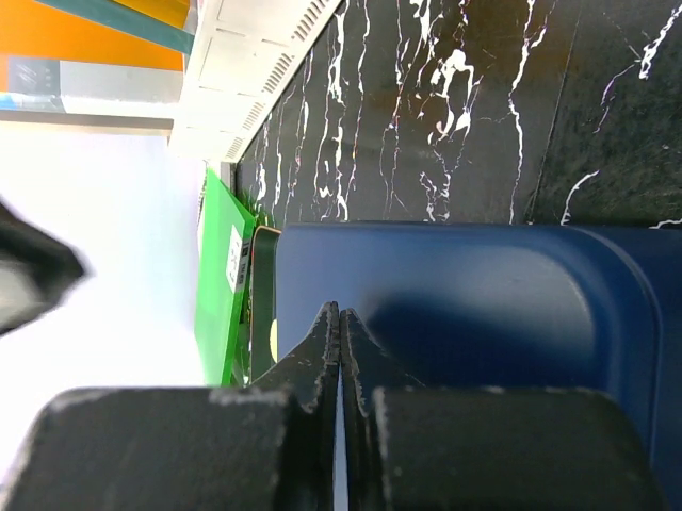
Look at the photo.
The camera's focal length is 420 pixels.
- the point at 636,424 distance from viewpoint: 7.7 centimetres
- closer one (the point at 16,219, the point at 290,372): the point at 290,372
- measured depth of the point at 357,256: 15.5 centimetres
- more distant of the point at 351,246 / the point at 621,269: the point at 351,246
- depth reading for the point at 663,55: 12.5 centimetres
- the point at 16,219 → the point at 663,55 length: 23.9 centimetres
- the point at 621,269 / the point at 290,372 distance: 6.9 centimetres
